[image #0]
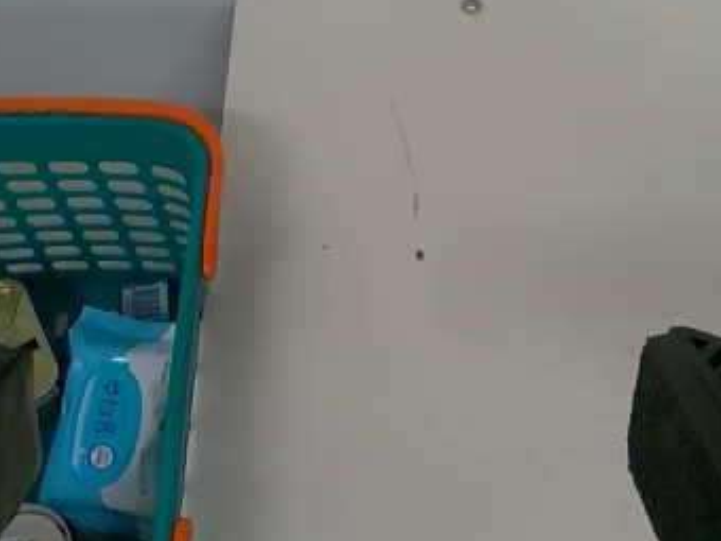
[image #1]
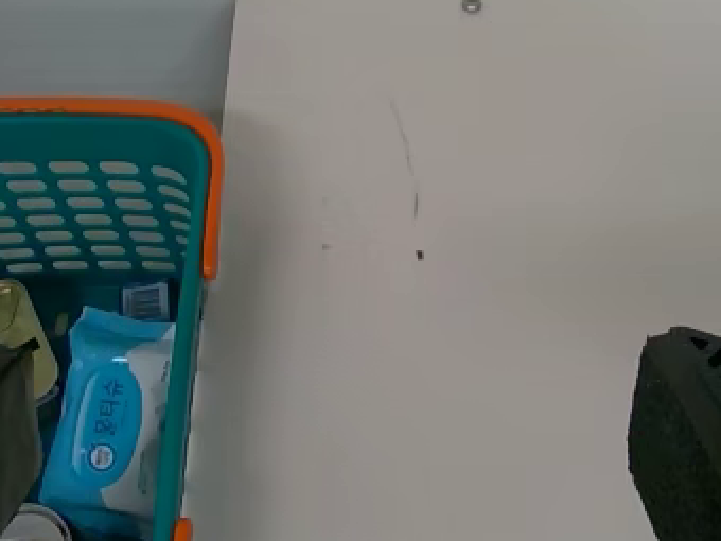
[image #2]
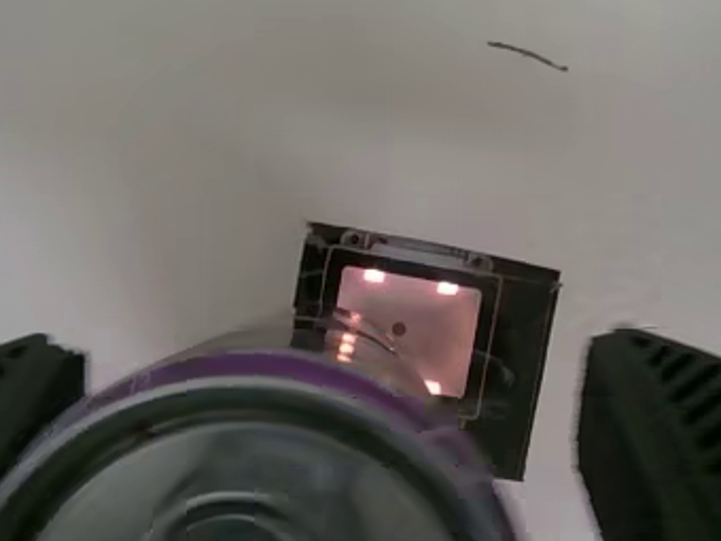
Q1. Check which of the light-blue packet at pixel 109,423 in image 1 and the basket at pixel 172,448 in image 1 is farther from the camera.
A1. The light-blue packet.

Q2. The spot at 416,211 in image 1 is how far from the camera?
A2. Roughly 51.3 cm from the viewpoint.

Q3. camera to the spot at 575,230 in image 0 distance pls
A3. Roughly 50.5 cm from the viewpoint.

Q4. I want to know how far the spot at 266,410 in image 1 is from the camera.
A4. Looks like 45.7 cm.

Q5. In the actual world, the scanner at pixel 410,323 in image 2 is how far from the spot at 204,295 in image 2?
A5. Estimated: 5.6 cm.

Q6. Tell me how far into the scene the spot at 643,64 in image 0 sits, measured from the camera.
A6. Roughly 56.1 cm.

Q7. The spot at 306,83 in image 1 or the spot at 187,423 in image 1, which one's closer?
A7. Looks like the spot at 187,423 in image 1.

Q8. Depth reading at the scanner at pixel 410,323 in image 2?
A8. Close to 22.4 cm.

